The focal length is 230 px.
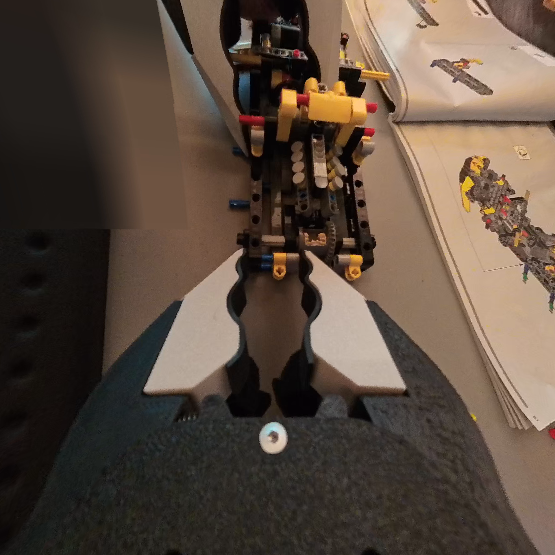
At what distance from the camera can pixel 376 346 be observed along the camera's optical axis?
0.245ft

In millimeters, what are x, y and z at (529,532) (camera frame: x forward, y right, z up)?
(144, 155, -157)

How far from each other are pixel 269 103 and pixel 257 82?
0.068 feet

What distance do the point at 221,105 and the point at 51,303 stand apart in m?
0.156

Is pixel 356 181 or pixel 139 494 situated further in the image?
pixel 356 181

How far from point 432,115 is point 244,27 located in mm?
201

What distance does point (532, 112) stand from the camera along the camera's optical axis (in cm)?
23.5

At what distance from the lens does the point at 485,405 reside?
0.162m

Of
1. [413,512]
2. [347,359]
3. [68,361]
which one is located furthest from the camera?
[68,361]

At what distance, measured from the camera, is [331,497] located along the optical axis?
0.042 meters

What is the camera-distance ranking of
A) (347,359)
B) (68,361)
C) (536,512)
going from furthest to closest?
(536,512), (68,361), (347,359)

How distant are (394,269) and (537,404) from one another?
12.9 cm

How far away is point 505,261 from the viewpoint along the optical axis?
0.197 m

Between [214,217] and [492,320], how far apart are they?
0.736 ft

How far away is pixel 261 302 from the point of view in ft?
0.518

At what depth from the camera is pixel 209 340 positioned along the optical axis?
0.252 ft

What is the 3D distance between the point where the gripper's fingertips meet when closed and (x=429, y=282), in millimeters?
124

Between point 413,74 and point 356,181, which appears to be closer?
point 356,181

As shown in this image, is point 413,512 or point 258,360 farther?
point 258,360

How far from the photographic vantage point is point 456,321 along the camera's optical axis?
0.578 feet

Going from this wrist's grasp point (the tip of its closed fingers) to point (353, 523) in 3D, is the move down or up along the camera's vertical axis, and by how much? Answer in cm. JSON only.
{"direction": "down", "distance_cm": 5.6}

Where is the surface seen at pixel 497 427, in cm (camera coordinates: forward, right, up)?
(15.9, 14.9, -10.2)

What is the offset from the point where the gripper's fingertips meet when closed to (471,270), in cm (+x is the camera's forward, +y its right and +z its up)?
(3.7, 15.9, -0.9)

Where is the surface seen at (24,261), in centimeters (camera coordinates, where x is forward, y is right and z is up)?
(12.2, -13.2, 0.8)

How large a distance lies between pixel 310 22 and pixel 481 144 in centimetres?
20.6

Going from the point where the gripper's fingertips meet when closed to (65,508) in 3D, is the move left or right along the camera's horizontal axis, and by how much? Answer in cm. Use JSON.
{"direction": "left", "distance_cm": 3.9}

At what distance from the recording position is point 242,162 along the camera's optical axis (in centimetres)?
18.6
